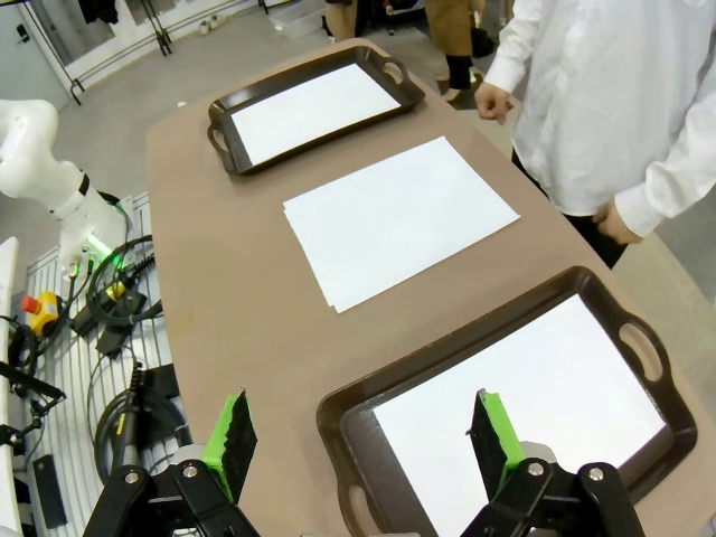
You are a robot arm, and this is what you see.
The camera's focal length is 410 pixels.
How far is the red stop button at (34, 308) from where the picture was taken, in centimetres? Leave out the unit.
69.4
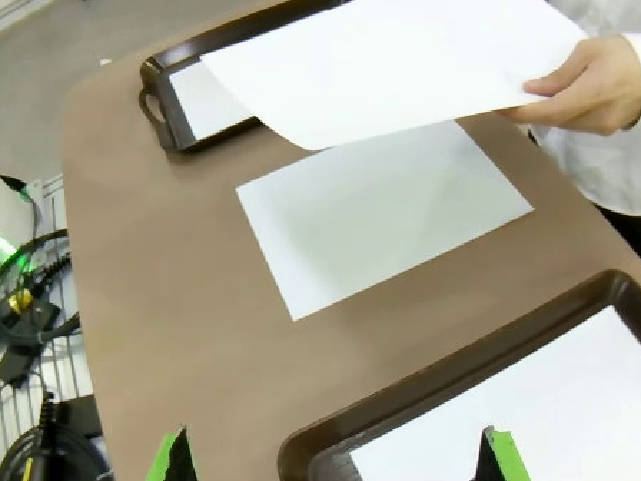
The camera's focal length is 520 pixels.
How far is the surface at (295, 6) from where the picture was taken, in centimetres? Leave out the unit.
86.9
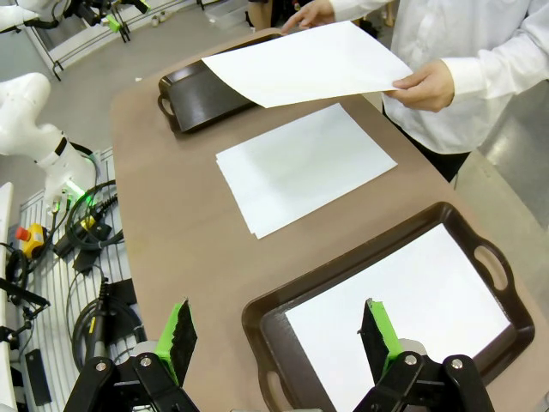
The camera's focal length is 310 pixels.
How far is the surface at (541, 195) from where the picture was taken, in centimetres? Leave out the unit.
136.7
